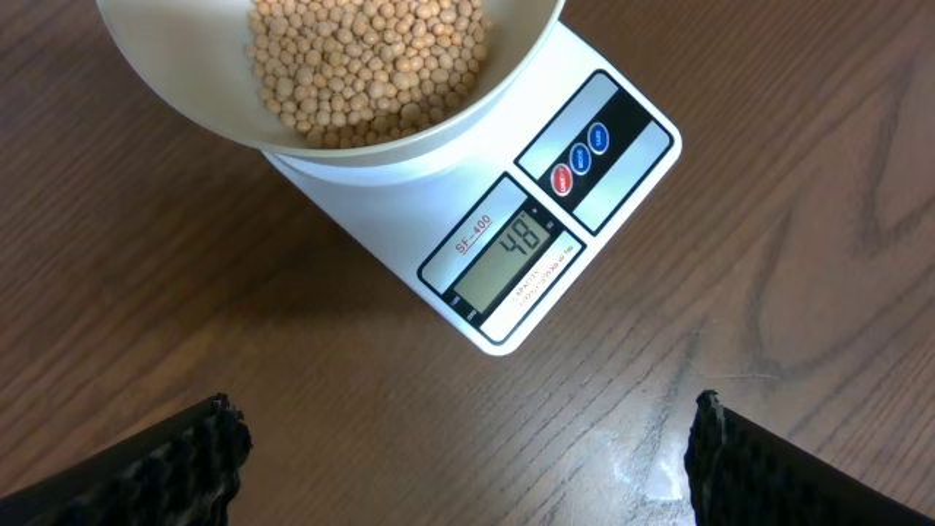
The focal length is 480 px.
Would a ruler show the display at (520, 241) as wider than 0.34 in? True or false?
true
Kindly provide the distance between the display at (520, 241) and the white scale at (488, 233).
0.7 in
Tell me the distance from the viewpoint to the red button at (560, 173).
9.5 in
how long the display at (520, 241) in real life
2.1 in
Tell me the distance from the viewpoint to the display at (520, 241).
9.4 in
